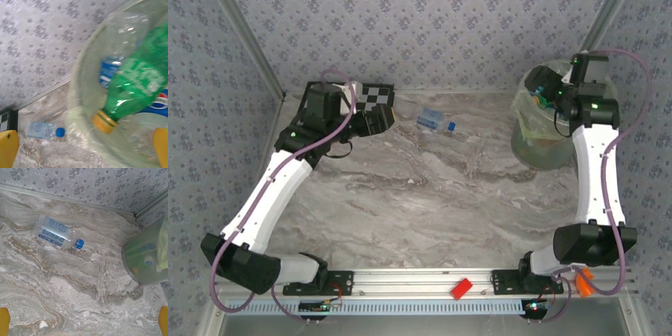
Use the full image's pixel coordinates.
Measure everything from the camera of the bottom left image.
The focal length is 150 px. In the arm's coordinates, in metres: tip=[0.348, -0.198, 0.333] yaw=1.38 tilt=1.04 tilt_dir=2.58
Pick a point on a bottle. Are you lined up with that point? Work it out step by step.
Bottle: pixel (54, 233)
Going straight down, the gripper lands at: (9, 331)
Offset right in the picture ~ 0.058 m
Offset up in the picture ~ 0.256 m
Picture right, in the arm's axes = (cos(yaw), sin(yaw)) = (cos(1.38), sin(1.38)) = (0.190, 0.982)
Picture up, in the arm's axes = (-sin(yaw), cos(yaw)) = (-0.982, 0.190)
Move = offset right * picture right + offset up * picture up = 0.058 * (0.190, 0.982) + 0.256 * (-0.982, 0.190) = (-0.240, 0.106) m
Goal = tip + move = (0.348, -0.198) + (-0.240, 0.106) = (0.108, -0.092) m
Length of the move = sqrt((-0.240)**2 + 0.106**2) = 0.262 m
Lined up (within 0.02 m)? 0.262 >= 0.02, so no
